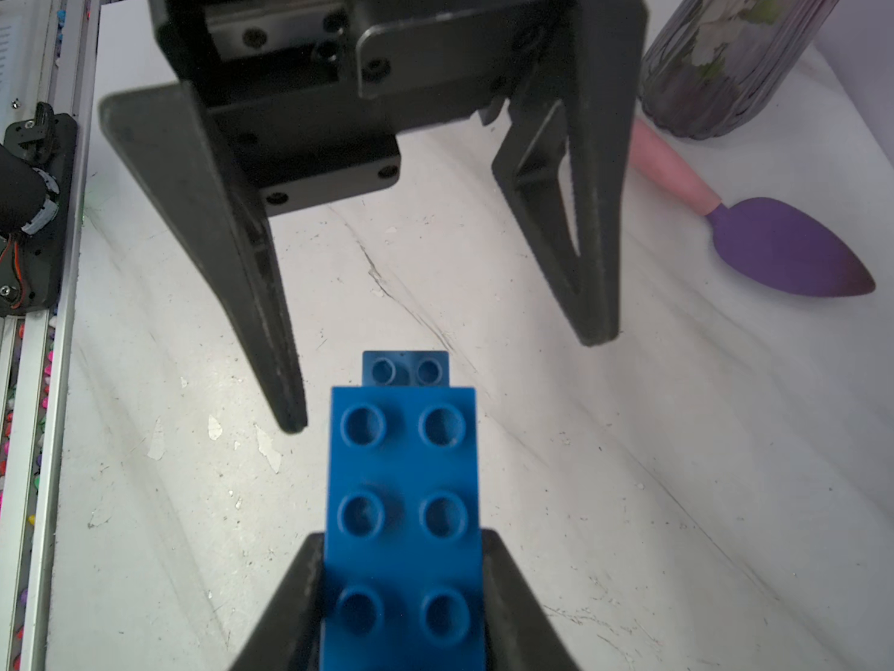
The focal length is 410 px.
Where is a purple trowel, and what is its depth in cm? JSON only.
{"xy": [772, 242], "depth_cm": 31.3}
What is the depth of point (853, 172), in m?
0.336
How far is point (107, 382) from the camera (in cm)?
33.8
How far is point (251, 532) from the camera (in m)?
0.296
